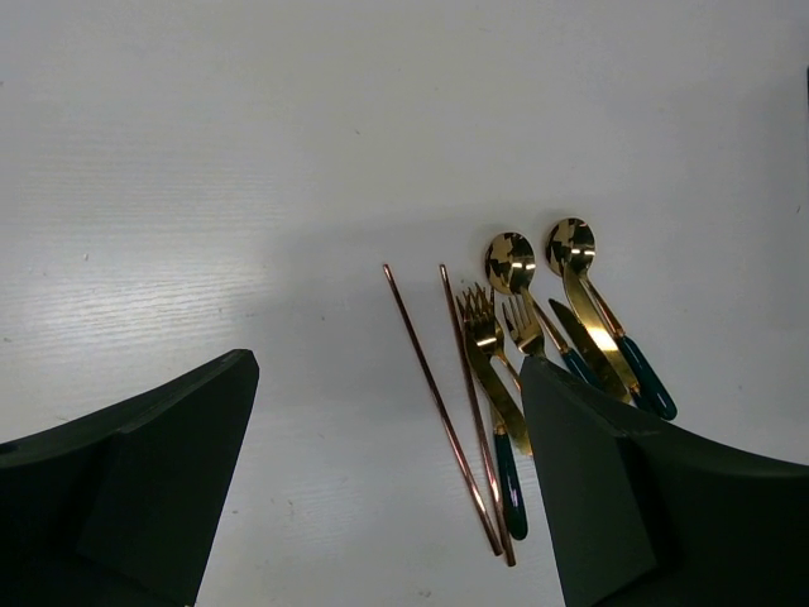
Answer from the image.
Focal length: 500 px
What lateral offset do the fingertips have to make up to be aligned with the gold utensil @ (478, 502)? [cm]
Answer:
right by 5.9
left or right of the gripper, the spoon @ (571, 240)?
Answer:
right
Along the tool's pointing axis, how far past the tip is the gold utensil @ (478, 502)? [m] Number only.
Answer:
0.038
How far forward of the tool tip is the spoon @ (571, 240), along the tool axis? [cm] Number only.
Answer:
17.8
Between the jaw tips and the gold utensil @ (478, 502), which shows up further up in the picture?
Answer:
the jaw tips
